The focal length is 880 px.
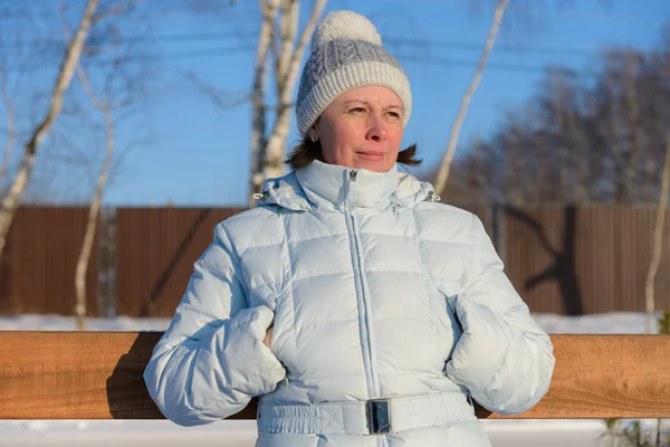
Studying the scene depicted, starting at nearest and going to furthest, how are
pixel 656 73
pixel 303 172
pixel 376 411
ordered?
pixel 376 411 < pixel 303 172 < pixel 656 73

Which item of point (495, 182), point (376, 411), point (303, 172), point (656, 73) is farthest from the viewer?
point (495, 182)

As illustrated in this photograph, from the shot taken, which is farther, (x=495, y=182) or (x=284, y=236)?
(x=495, y=182)

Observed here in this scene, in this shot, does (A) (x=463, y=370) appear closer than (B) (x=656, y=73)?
Yes

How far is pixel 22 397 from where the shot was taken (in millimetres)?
1979

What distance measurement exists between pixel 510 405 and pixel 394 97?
0.72 m

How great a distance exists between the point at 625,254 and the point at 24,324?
989cm

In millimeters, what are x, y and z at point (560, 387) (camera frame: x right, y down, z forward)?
(521, 378, 2039)

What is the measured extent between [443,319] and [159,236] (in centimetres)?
1254

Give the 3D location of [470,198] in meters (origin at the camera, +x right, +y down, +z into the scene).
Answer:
(6.07, -1.12, 39.44)

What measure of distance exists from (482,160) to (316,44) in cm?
4236

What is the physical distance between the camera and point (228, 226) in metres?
1.90

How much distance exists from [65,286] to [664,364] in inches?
517

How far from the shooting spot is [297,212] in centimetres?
191

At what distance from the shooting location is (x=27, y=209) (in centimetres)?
1413

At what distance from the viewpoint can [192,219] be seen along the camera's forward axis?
1380cm

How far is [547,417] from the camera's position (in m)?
2.05

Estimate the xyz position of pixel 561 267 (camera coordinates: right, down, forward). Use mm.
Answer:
(3810, 743, 14852)

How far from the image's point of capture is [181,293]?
14.0 m

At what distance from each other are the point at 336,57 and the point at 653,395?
1084 millimetres

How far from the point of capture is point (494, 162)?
43.6 metres

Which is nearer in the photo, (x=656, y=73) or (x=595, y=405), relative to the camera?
(x=595, y=405)

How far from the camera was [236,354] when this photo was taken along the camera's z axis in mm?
1676
